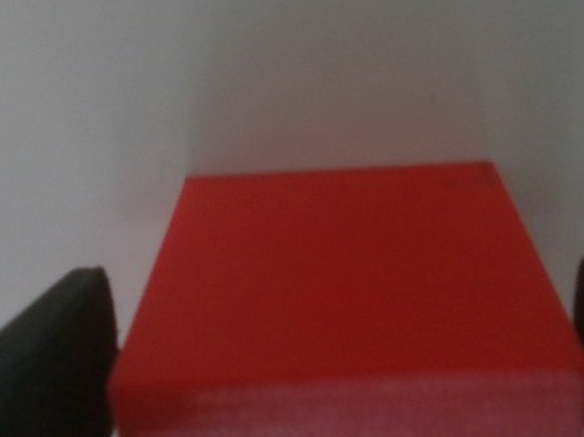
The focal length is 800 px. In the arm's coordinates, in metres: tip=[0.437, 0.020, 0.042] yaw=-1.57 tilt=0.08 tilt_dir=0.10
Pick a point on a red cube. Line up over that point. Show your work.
Red cube: at (351, 288)
Spot straight below the gripper: (358, 315)
Error right in the picture: about -0.001 m
Error up in the picture: about 0.009 m
Picture right, in the arm's axes = (cos(yaw), sin(yaw)) = (cos(-1.57), sin(-1.57)) = (0.001, -1.000)
Picture up, in the arm's axes = (-sin(yaw), cos(yaw)) = (1.000, 0.001)
Move = error right * picture right + error up * picture up = -0.001 * (0.001, -1.000) + 0.009 * (1.000, 0.001) = (0.009, 0.001) m
Goal = tip + move = (0.437, 0.020) + (0.009, 0.001) = (0.446, 0.021) m
Distance to move = sqrt(0.009^2 + 0.001^2) = 0.009 m
Lined up to begin with (within 0.02 m)? 0.009 < 0.02, so yes
